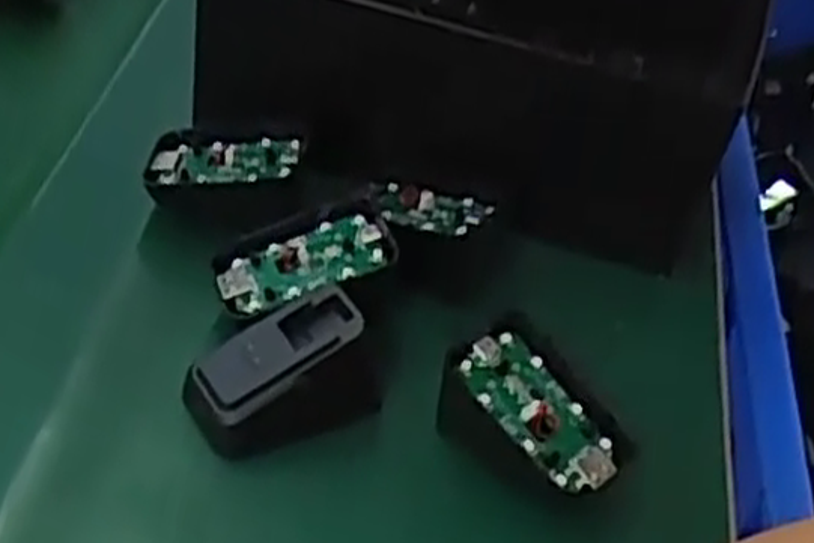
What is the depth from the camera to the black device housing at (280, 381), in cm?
42.6
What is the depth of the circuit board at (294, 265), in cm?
45.2
